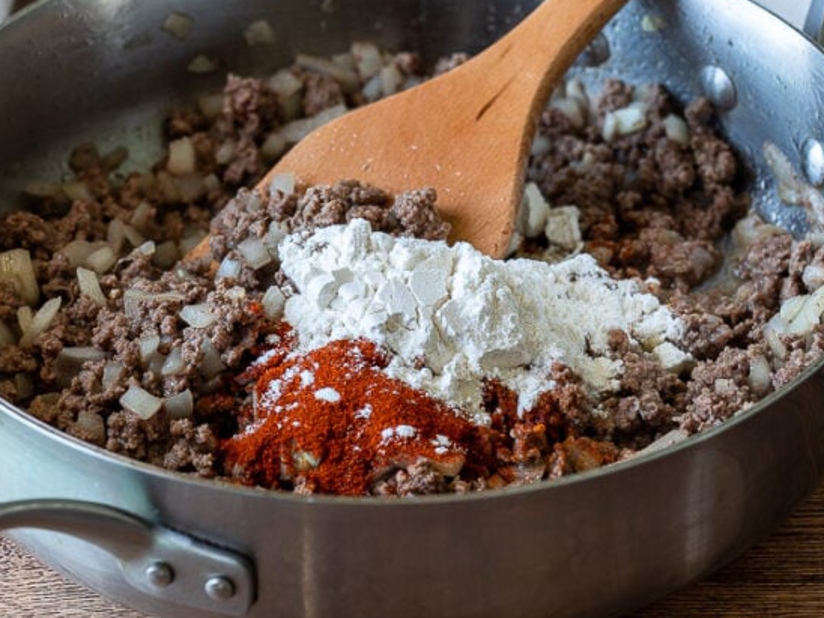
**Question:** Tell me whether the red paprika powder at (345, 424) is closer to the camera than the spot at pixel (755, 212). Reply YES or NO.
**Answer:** YES.

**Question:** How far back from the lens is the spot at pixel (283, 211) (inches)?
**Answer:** Approximately 28.0 in.

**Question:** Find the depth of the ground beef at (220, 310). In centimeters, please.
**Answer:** Approximately 66.8 cm.

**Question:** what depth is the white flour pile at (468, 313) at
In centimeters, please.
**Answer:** Approximately 65.3 cm.

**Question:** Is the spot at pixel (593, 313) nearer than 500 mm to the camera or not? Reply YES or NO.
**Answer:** NO.

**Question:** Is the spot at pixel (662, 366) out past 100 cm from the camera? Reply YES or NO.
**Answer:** NO.

